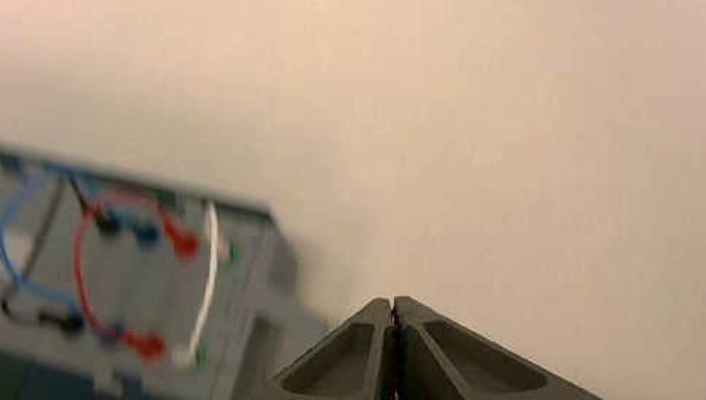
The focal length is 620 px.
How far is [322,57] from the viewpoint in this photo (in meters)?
0.471

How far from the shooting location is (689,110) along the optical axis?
439mm

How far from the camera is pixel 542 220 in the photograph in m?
0.418

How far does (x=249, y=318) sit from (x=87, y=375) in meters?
0.089

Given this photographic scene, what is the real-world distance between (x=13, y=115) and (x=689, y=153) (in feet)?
1.618

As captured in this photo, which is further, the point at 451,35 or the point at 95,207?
the point at 451,35

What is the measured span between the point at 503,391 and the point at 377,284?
12.79 inches

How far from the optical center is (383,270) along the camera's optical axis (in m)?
0.414

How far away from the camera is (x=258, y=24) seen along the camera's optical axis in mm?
484

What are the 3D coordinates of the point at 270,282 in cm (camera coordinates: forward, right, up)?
(33.1, -4.4, -4.4)

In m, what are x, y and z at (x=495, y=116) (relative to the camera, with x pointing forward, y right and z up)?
(0.445, 0.102, 0.059)

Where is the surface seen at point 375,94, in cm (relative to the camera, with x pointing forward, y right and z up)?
(45.7, 1.7, 7.7)

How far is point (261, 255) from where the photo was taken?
1.096 ft

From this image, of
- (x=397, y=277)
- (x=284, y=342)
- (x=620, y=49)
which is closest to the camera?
(x=284, y=342)

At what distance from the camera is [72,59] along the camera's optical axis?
1.598 feet

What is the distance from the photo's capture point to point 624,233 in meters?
0.412

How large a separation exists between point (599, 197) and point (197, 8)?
334mm

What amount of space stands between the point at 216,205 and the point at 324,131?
0.130m

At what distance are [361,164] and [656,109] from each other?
213 mm

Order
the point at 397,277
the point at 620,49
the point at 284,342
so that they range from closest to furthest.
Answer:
the point at 284,342 < the point at 397,277 < the point at 620,49

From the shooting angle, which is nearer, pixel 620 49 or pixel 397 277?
pixel 397 277

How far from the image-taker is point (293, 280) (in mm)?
414

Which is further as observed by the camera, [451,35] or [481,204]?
[451,35]
